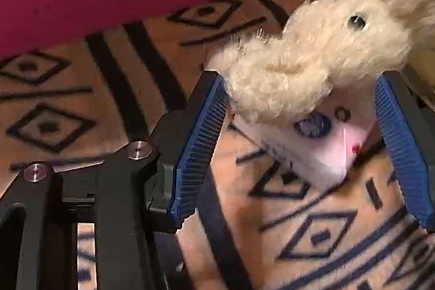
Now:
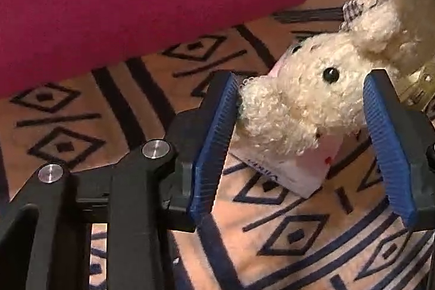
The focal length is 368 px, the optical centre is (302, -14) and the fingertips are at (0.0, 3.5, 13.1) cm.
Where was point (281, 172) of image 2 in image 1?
[301, 161]
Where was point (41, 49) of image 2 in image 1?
[28, 7]
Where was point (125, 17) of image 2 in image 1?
out of view
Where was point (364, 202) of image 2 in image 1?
[393, 197]
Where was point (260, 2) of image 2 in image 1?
out of view
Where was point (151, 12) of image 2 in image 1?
out of view
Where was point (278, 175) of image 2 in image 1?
[296, 165]
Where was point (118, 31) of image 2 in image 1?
out of view
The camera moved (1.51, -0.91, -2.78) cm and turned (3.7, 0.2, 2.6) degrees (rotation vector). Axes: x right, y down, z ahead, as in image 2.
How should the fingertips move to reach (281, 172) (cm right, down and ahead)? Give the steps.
Match in image 1: (301, 161)
Lens distortion: too large to triangulate
Estimated depth ≈ 16.1 cm
Right of the camera ≈ -1.0 cm
Down from the camera ≈ 9.0 cm
From the fingertips = (right, down, depth) - fingertips = (-1.0, 9.0, 16.1) - (0.0, 3.5, 13.1) = (-1.0, 5.5, 3.0) cm
Would the fingertips close on that exact spot? no
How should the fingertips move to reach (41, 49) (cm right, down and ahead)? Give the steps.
Match in image 1: (28, 7)
Lens distortion: too large to triangulate
Estimated depth ≈ 14.3 cm
Right of the camera ≈ -12.6 cm
Down from the camera ≈ 3.0 cm
From the fingertips = (right, down, depth) - fingertips = (-12.6, 3.0, 14.3) - (0.0, 3.5, 13.1) = (-12.6, -0.5, 1.2) cm
Would the fingertips close on that exact spot? no
